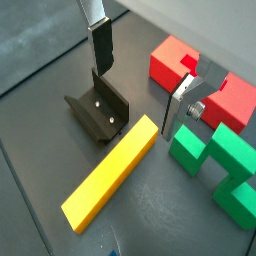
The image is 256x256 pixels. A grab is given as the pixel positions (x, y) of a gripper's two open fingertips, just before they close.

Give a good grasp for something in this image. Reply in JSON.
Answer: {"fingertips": [[95, 166], [132, 183]]}

